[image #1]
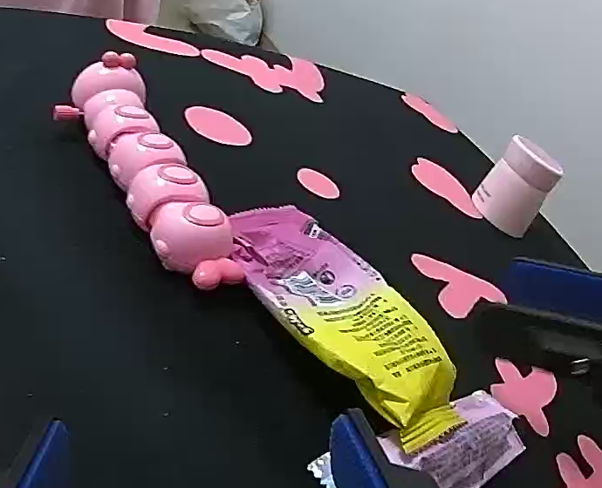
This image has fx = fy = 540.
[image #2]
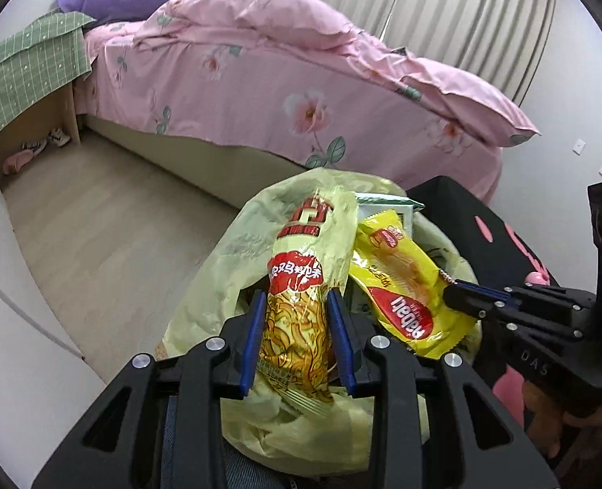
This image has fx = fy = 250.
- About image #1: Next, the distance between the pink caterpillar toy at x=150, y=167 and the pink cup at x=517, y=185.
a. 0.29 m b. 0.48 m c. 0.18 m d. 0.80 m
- a
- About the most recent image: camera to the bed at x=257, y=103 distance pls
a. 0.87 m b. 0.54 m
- b
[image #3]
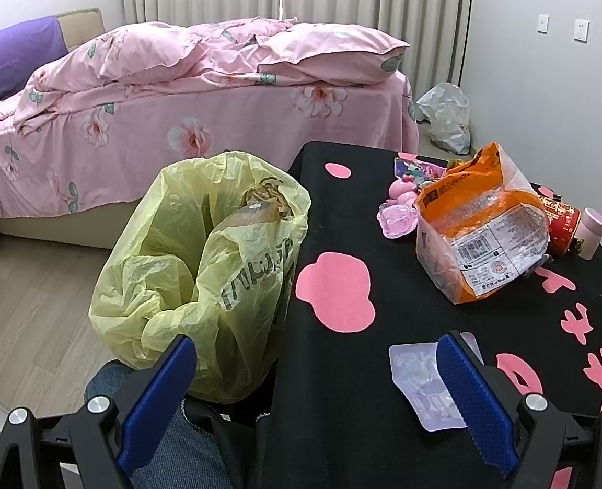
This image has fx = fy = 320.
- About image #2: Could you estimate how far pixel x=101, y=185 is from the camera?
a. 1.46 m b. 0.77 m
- b
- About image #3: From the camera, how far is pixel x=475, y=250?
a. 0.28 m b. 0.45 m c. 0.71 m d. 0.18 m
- a
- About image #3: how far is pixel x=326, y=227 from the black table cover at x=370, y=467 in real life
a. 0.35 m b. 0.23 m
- b
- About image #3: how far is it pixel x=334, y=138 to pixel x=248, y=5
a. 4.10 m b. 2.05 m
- b
